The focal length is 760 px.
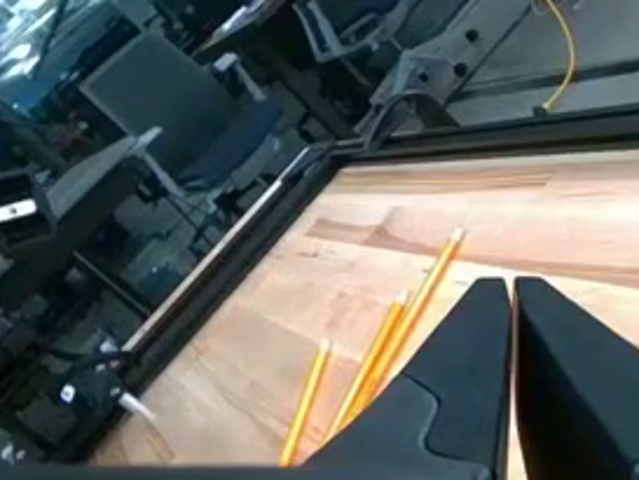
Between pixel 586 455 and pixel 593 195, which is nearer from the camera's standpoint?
pixel 586 455

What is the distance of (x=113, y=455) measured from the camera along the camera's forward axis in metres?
0.689

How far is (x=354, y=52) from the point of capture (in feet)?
10.844

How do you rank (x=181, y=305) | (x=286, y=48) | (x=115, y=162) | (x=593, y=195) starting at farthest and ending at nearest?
1. (x=286, y=48)
2. (x=115, y=162)
3. (x=181, y=305)
4. (x=593, y=195)

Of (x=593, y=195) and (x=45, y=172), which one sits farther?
(x=45, y=172)

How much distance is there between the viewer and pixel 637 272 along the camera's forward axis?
349mm

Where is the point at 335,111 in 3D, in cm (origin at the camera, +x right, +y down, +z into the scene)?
(7.4, -51.3, 300.5)

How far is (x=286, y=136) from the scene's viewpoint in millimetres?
3369

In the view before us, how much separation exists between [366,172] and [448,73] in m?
2.965

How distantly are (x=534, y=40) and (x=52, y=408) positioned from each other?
278.5 centimetres

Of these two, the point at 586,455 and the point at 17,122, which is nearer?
the point at 586,455

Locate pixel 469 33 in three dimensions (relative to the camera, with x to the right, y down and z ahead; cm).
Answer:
(73.8, -101.1, 359.2)

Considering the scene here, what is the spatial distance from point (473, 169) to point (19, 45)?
3.274 metres

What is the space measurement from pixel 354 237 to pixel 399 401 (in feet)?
1.901

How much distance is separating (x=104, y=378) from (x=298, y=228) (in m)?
0.228

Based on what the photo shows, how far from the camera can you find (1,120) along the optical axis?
157.1 centimetres

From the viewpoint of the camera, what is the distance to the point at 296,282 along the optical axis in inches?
26.46

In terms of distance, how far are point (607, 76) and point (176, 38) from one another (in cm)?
193.6

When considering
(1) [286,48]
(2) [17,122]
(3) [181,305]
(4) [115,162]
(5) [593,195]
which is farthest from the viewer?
(1) [286,48]

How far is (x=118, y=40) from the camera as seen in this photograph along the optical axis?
3518mm

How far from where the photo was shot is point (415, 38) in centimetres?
353.6

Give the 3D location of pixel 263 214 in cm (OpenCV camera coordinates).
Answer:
(-5.8, -3.0, 85.2)

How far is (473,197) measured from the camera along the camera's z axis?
21.12 inches
